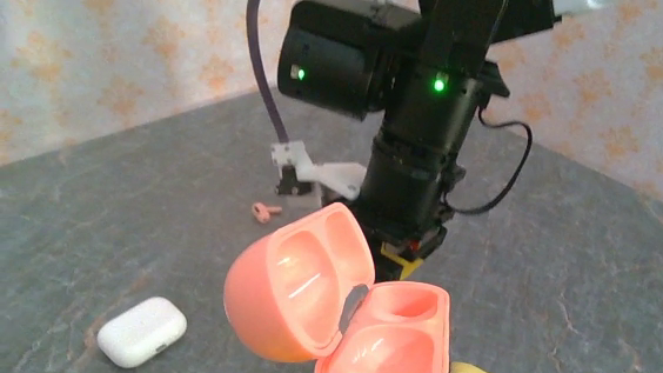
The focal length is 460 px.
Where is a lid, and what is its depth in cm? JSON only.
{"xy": [320, 259], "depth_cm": 8.8}
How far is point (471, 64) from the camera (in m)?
0.25
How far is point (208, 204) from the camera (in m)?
0.50
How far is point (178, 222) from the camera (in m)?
0.47
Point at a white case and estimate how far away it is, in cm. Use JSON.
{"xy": [139, 333], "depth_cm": 34.8}
